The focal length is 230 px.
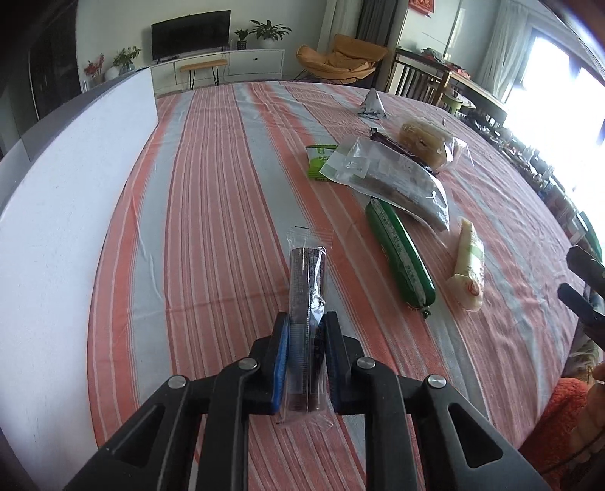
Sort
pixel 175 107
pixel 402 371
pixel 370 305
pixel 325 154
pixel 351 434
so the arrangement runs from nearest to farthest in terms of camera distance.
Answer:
pixel 351 434
pixel 402 371
pixel 370 305
pixel 325 154
pixel 175 107

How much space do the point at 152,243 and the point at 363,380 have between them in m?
0.169

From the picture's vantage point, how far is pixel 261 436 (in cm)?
9.6

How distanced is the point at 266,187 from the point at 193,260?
93mm

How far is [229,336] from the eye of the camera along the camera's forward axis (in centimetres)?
12.6

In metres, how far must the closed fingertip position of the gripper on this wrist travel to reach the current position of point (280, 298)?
0.023

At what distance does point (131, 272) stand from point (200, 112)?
29.5 centimetres

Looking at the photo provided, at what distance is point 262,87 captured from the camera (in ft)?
1.269

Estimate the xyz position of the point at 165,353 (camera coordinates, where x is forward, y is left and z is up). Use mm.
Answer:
(112, 83, -56)

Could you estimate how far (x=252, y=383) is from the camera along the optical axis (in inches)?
2.75

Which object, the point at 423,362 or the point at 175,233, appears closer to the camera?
the point at 423,362

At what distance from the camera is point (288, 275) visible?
15.4 centimetres

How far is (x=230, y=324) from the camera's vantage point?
0.130m

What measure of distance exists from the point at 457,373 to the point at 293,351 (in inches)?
4.81

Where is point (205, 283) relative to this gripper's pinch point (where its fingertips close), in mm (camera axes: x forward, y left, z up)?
(12, 65, 20)

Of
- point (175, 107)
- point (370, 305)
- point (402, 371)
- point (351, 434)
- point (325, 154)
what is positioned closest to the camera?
point (351, 434)

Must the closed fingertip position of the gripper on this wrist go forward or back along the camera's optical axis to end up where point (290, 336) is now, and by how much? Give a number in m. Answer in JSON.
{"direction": "back", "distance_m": 0.021}

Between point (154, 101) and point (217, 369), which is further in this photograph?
point (154, 101)

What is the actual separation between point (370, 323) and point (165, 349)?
13.0 centimetres

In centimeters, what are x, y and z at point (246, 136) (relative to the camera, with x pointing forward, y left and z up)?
(25.1, 7.3, 15.1)

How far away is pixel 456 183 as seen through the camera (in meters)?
0.272

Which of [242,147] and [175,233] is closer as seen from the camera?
[175,233]

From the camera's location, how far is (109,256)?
138 millimetres

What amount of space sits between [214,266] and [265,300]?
0.043m

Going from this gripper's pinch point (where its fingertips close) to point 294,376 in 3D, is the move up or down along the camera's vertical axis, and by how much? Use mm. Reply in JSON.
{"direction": "down", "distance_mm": 20}

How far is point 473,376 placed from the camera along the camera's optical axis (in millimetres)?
125

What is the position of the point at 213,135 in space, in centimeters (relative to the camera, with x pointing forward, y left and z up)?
(24.8, 11.7, 15.7)
